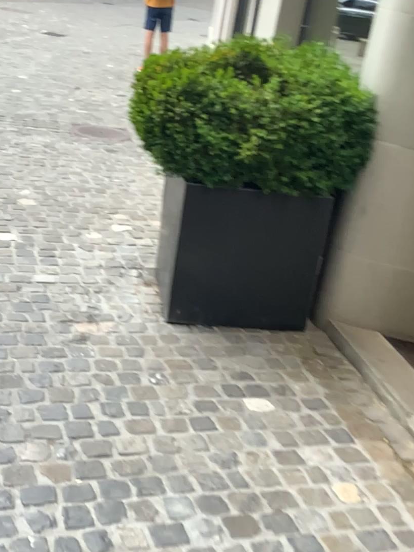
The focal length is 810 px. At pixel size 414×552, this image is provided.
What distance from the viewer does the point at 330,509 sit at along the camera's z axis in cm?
225

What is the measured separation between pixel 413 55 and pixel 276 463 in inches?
64.1

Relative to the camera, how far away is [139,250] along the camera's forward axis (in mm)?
4100

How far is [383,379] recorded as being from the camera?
3.04 meters

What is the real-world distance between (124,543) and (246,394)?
3.15 feet

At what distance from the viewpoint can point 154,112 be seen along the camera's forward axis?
123 inches

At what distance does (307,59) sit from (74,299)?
1.35 metres

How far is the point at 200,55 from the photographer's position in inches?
126

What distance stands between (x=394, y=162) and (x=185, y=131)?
2.73ft

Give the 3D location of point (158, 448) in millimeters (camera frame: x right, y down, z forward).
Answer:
(-148, 527, 2444)

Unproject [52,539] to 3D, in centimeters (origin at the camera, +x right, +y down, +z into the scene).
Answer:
(-39, 66, 197)

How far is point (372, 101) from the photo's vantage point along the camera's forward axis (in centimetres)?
318

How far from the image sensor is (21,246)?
12.8 feet

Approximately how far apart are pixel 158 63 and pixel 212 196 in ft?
1.87

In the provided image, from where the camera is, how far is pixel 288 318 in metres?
3.41

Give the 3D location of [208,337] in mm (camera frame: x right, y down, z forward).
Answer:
(5, 251, 3273)

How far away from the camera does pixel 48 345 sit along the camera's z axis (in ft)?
9.70
